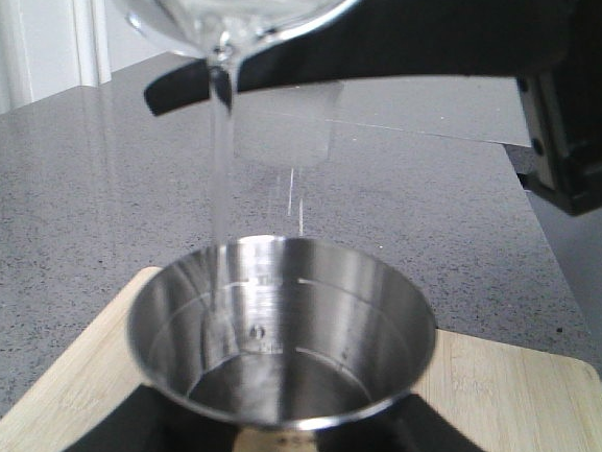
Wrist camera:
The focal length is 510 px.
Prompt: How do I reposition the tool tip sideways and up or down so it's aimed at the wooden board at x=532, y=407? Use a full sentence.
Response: Aiming the tool tip at the wooden board without moving forward requires 132 mm to the right and 105 mm down.

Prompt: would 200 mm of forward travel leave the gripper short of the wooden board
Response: no

